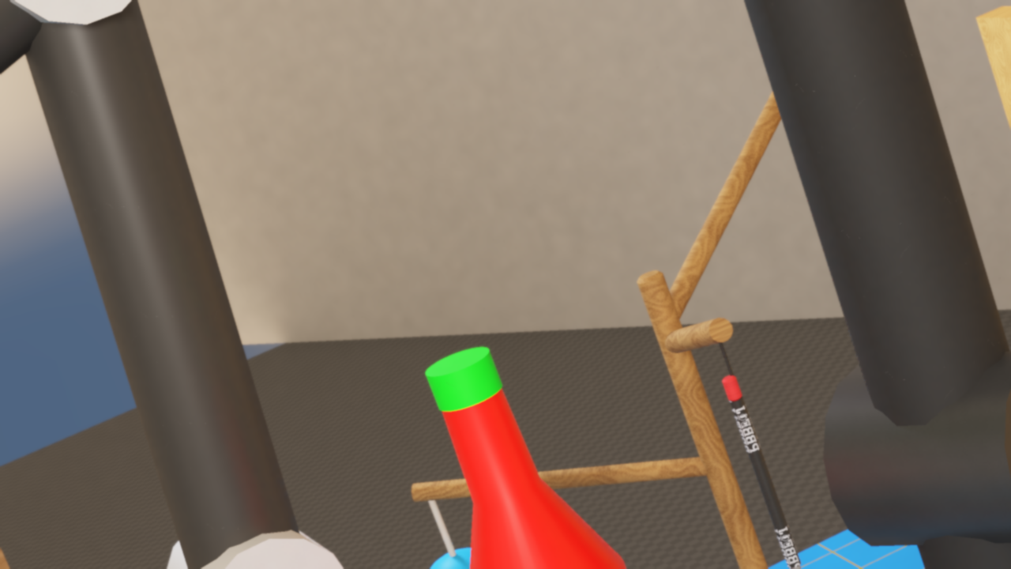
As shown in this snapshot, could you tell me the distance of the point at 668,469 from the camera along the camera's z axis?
45.81 inches

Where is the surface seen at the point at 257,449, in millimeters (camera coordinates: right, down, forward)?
(-122, 81, 1036)

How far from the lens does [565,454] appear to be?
3.948 meters

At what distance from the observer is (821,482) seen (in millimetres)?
3360

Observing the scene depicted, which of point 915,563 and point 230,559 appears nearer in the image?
point 230,559

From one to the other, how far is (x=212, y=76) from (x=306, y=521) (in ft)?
5.409

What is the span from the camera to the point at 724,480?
3.793 feet

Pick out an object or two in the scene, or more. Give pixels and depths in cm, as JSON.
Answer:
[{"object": "pen", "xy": [761, 472], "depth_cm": 107.2}]

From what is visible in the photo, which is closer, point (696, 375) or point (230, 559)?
point (230, 559)

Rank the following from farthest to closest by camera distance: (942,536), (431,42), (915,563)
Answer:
(431,42)
(915,563)
(942,536)

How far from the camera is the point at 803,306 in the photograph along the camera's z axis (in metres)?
4.203

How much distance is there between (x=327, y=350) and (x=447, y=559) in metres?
4.225

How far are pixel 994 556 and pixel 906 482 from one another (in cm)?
5.3

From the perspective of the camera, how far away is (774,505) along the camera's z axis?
107.6cm

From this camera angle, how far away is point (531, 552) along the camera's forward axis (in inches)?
36.36

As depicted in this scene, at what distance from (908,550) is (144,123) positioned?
0.582 meters

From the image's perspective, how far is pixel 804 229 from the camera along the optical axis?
4.113 metres

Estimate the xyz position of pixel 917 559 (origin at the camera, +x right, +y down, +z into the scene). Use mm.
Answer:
(254, 169, 1298)
